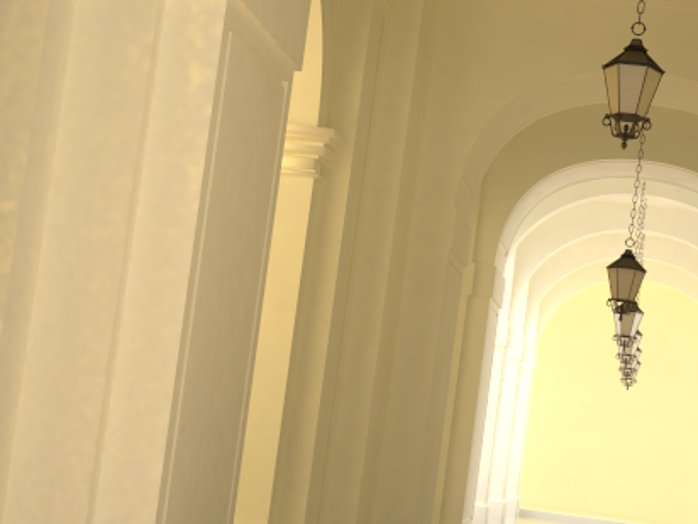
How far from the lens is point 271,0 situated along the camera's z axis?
788cm

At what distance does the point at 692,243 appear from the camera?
2841 centimetres

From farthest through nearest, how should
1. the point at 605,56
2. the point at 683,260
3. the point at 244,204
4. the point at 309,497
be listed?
the point at 683,260
the point at 605,56
the point at 309,497
the point at 244,204

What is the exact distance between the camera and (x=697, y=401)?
40680 mm

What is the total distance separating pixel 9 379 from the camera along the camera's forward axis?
693cm

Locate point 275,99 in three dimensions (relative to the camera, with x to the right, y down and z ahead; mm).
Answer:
(-399, -887, 8279)

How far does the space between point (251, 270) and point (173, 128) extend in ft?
3.97

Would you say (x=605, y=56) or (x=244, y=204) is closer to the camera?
(x=244, y=204)

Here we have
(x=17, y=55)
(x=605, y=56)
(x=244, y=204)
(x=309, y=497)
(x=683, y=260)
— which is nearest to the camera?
(x=17, y=55)

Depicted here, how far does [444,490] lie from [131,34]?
13.3 meters

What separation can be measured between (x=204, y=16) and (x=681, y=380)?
35332 millimetres

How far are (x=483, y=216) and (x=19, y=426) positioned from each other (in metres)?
13.5

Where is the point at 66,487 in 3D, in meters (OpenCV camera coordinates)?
(-1.31, 1.06, 6.97)

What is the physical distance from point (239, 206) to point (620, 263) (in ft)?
35.3

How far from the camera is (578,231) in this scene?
2887 cm

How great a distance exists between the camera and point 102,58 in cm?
722

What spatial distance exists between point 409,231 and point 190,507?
8308 millimetres

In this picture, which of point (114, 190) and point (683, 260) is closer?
point (114, 190)

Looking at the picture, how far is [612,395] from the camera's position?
41.2 m

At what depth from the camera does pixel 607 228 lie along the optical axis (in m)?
28.8

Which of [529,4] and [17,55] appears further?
[529,4]

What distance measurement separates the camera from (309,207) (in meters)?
13.7

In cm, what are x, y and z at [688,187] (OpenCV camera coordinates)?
(479, -105, 2076)
